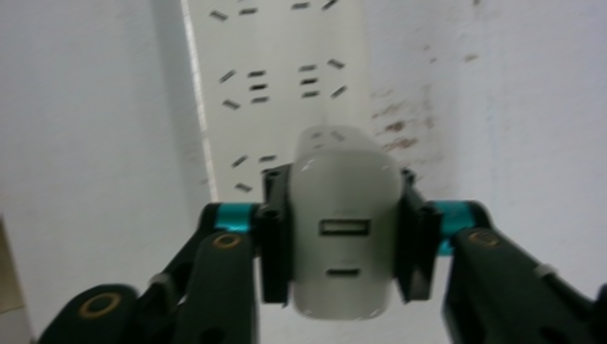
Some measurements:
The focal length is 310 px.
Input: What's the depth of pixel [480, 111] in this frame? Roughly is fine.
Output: 190 millimetres.
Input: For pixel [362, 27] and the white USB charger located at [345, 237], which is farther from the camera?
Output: Pixel [362, 27].
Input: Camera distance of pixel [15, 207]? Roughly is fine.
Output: 183 millimetres.
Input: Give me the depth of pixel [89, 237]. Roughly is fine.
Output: 188 millimetres.
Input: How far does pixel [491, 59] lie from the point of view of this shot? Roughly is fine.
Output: 186 millimetres.
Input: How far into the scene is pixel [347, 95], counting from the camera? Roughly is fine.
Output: 156 millimetres.
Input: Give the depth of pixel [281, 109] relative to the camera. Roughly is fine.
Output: 155 millimetres.
